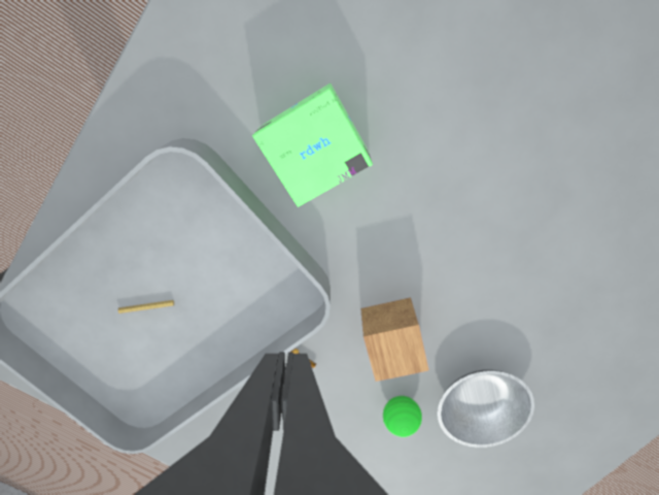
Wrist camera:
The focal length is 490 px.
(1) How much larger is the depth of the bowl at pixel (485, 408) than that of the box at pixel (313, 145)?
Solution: around 145 millimetres
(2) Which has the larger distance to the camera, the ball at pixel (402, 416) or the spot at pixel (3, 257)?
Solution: the spot at pixel (3, 257)
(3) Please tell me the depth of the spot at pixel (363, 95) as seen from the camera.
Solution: around 398 millimetres
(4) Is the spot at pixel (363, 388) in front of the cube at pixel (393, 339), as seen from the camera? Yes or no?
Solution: no
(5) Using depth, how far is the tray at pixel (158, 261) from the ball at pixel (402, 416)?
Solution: around 275 millimetres
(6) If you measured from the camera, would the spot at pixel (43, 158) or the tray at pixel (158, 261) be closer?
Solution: the tray at pixel (158, 261)
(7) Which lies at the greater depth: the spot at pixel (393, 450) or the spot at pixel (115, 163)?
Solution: the spot at pixel (393, 450)
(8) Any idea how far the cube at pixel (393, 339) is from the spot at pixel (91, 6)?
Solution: around 1036 millimetres
